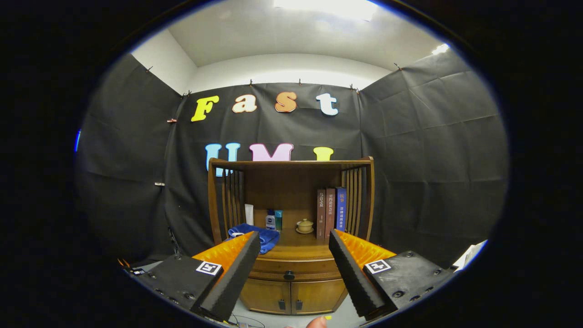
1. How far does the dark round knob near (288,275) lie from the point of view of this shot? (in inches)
I'd estimate 15.3in.
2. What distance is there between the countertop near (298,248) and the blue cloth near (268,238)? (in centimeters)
Approximately 13.0cm.
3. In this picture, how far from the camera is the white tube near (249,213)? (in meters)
I'd say 0.699m.
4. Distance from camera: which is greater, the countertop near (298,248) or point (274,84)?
That would be point (274,84).
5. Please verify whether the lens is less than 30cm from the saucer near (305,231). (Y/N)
N.
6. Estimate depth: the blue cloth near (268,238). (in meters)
0.508m or so.
